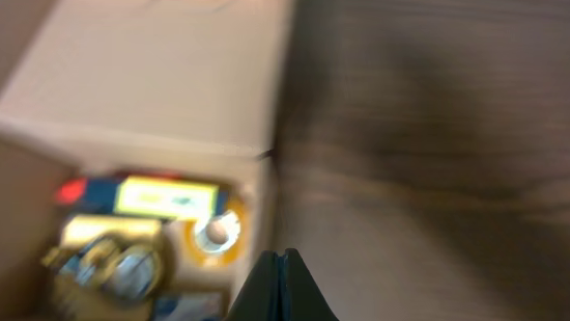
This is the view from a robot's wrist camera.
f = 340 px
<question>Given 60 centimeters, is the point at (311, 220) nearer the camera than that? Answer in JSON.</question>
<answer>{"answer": true}</answer>
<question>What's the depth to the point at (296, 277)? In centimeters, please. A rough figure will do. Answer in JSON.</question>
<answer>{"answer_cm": 8}</answer>
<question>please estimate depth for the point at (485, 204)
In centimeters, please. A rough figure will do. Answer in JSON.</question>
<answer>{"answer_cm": 28}</answer>
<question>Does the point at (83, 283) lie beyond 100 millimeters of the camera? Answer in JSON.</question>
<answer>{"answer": true}</answer>
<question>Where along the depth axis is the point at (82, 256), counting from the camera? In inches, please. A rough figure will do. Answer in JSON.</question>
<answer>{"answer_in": 10}</answer>
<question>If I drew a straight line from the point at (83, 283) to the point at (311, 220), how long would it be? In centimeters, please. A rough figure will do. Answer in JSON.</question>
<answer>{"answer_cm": 19}</answer>
